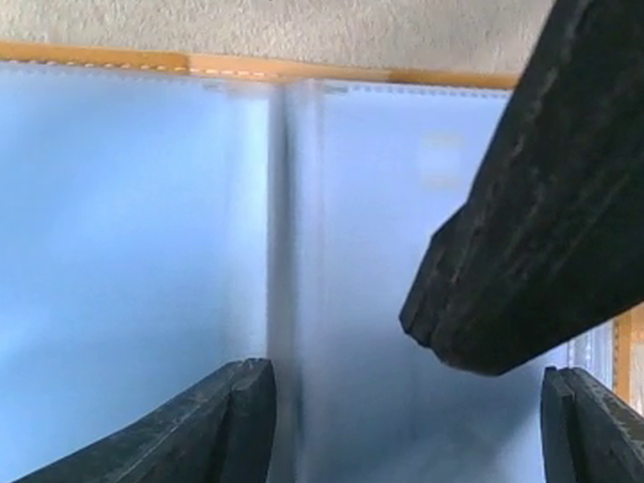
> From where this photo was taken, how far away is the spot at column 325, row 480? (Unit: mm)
148 millimeters
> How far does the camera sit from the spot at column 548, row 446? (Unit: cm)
13.7 centimeters
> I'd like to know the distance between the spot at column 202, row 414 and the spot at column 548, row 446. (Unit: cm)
6.5 centimeters
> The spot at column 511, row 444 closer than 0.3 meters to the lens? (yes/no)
Yes
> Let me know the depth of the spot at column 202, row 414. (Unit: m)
0.113 meters
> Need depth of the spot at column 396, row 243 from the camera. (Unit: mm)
148 millimeters
